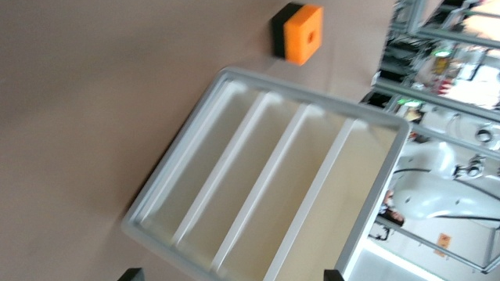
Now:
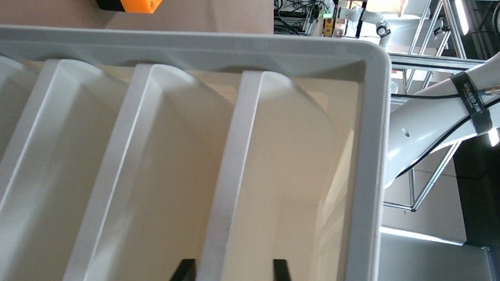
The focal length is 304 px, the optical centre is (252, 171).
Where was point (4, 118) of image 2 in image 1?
[232, 110]
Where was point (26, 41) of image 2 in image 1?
[255, 81]
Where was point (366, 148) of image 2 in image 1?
[389, 159]
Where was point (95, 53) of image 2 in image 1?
[283, 93]
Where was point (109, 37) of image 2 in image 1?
[292, 88]
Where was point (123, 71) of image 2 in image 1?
[292, 102]
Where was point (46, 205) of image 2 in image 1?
[248, 151]
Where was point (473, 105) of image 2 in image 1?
out of view
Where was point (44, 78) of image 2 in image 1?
[259, 98]
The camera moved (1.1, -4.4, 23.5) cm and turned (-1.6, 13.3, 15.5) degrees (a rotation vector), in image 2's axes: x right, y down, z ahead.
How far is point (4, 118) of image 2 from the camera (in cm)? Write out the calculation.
Same point in image 1: (232, 110)
Lens distortion: small
Without the rotation = (232, 110) rotated by (1.6, -13.3, -15.5) degrees = (141, 116)
Parallax in x = 141 − 4 = 137 px
Pixels from centre = 141 − 252 = -111 px
Depth = (focal length × move right − pixels from centre × move ahead) / parallax = (304 × 1.1 − (-111) × 23.5) / 137 = (334.4 − (-2608.5)) / 137 = 2942.9 / 137 = 21.5 cm
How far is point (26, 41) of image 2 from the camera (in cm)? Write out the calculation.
Same point in image 1: (255, 81)
Lens distortion: small
Without the rotation = (255, 81) rotated by (1.6, -13.3, -15.5) degrees = (157, 81)
Parallax in x = 157 − 26 = 131 px
Pixels from centre = 157 − 252 = -95 px
Depth = (focal length × move right − pixels from centre × move ahead) / parallax = (304 × 1.1 − (-95) × 23.5) / 131 = (334.4 − (-2232.5)) / 131 = 2566.9 / 131 = 19.6 cm
